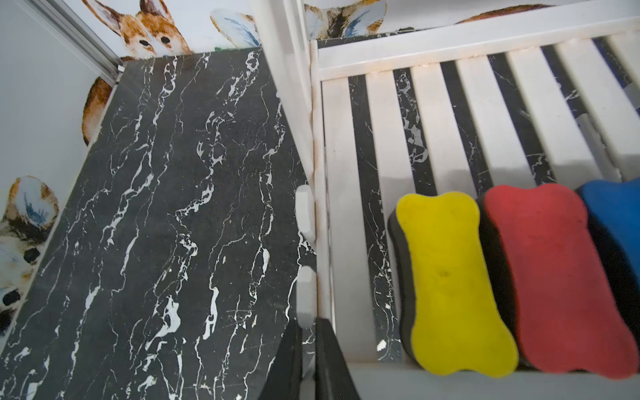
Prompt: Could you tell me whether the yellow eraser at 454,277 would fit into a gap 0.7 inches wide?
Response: No

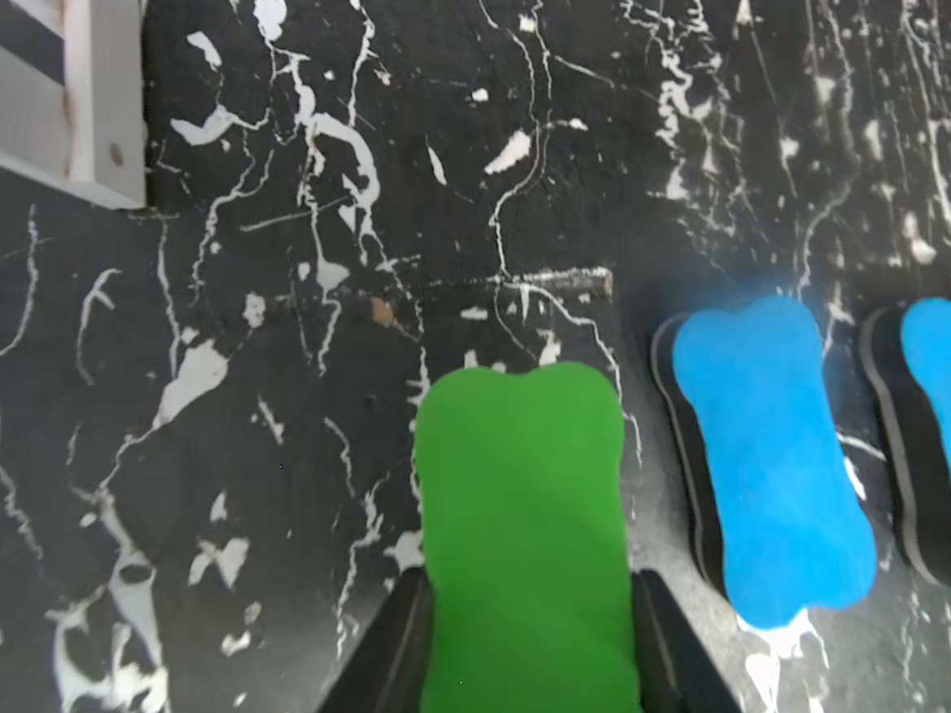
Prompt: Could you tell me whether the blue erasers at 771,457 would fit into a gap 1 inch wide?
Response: No

